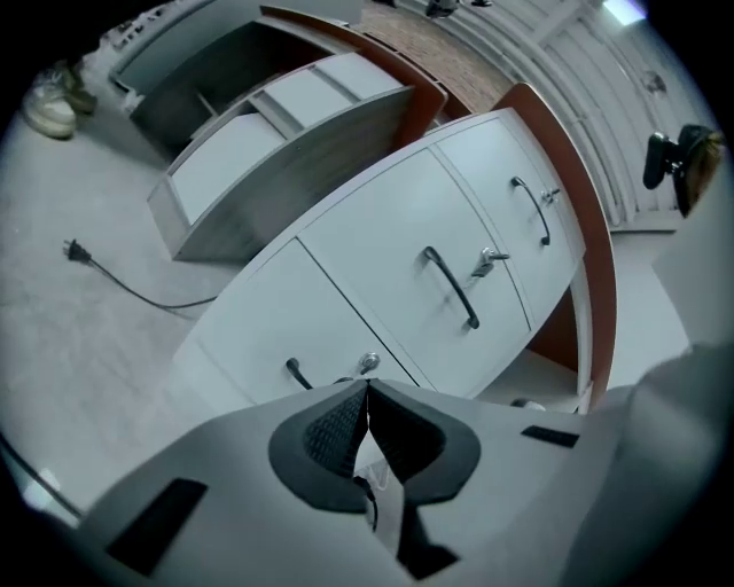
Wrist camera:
Q: Depth estimate for the lock seen at (x=369, y=362), please.
A: 189 mm
Q: At what distance from the camera does the short dark handle seen at (x=296, y=372) appear?
A: 166 mm
Q: How far away from the viewer does the spot at pixel (x=506, y=231) sit?
A: 186 mm
Q: What depth does the camera see the spot at pixel (x=403, y=169) at?
A: 166 mm
